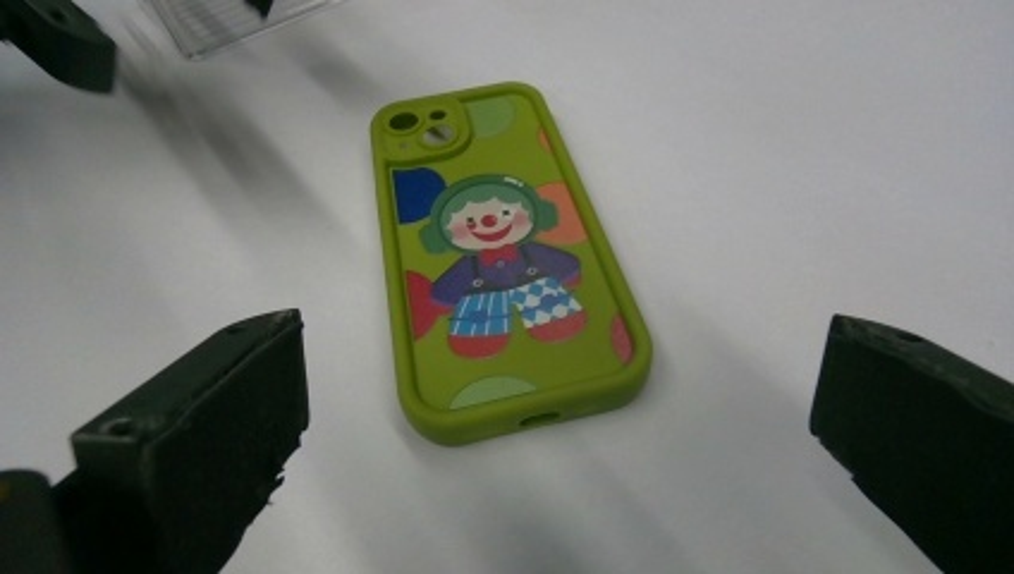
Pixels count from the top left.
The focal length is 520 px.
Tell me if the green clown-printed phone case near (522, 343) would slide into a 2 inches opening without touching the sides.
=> no
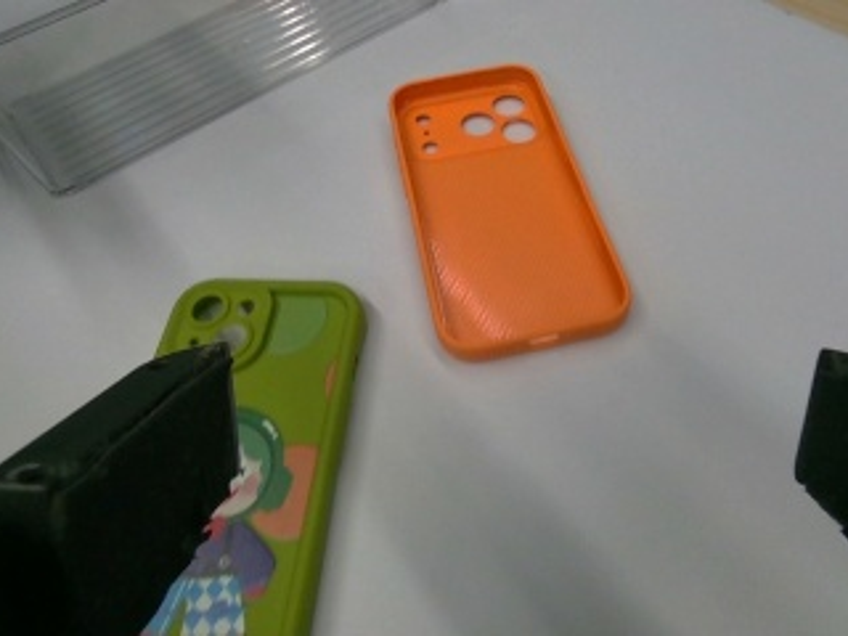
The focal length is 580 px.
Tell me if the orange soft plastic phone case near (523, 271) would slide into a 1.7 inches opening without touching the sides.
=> no
